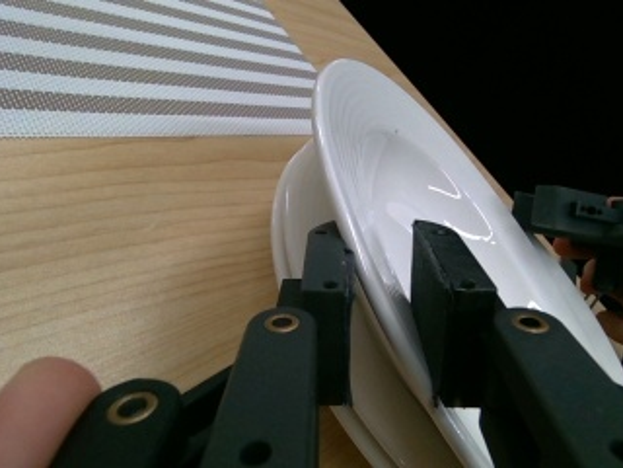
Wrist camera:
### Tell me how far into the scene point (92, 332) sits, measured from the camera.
approximately 13.6 centimeters

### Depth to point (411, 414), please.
approximately 9.7 centimeters

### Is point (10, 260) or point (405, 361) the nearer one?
point (405, 361)

